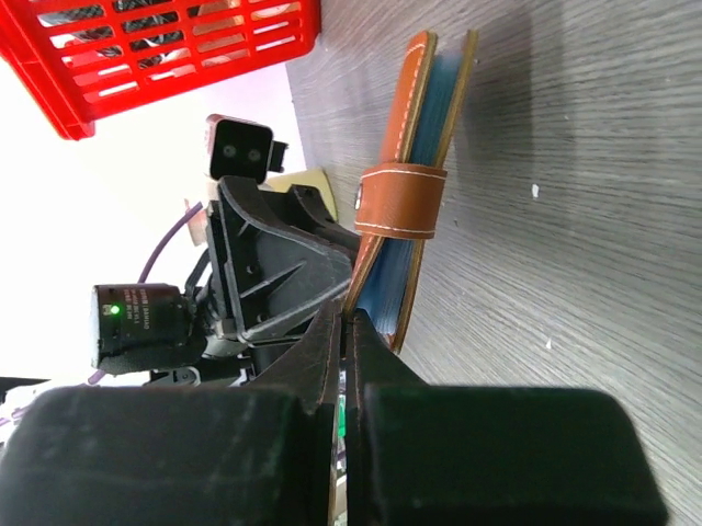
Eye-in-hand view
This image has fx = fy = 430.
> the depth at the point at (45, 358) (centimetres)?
74cm
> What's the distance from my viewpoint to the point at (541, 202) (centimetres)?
15cm
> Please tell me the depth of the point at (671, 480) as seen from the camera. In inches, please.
5in
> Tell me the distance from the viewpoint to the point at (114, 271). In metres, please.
0.73m
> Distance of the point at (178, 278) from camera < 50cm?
no
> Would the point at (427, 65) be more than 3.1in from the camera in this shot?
yes
